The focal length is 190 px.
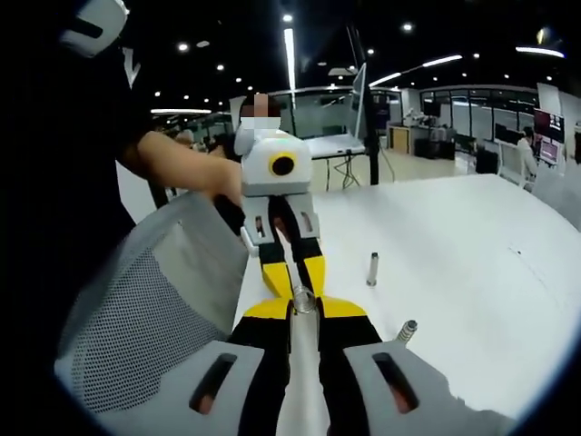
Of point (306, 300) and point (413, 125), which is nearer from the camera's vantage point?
point (306, 300)

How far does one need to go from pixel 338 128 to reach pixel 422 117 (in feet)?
8.314

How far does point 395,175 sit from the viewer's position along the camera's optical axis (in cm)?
309.4

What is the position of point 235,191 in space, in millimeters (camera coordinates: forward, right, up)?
(249, -84, 32)

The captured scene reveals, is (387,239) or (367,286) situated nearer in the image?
(367,286)

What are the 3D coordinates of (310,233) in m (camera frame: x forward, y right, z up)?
(0.192, 0.012, -0.019)

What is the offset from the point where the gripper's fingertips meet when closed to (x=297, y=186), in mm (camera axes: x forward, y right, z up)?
(82, -5, 92)

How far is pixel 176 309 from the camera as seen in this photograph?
0.649 ft

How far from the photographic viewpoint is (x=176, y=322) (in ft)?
0.608

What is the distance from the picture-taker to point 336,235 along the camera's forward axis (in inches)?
16.20

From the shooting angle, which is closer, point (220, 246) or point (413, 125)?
point (220, 246)

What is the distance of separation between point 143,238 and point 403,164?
14.594 feet

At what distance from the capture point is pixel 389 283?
0.867 feet

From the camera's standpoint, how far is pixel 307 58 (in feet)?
11.527

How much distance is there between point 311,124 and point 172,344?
5.775m

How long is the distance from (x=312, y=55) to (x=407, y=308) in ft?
16.525

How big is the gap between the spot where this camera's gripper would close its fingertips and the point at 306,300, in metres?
0.003

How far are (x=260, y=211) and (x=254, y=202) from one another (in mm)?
14

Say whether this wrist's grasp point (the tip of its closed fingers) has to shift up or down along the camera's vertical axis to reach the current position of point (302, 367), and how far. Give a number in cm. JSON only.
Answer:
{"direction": "down", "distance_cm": 11.3}

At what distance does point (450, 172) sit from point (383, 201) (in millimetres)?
3992

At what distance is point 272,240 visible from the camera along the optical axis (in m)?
0.180

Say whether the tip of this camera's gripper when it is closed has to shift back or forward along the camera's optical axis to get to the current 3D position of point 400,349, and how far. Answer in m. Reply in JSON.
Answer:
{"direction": "back", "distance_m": 0.077}

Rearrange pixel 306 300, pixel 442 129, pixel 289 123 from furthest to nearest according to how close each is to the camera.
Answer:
pixel 289 123, pixel 442 129, pixel 306 300

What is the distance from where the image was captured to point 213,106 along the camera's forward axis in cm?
490.3

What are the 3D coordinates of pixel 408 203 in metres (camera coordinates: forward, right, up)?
(0.496, 0.320, 0.032)

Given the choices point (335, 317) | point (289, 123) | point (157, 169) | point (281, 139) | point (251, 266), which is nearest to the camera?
point (335, 317)

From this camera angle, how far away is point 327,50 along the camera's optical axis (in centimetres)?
325.5
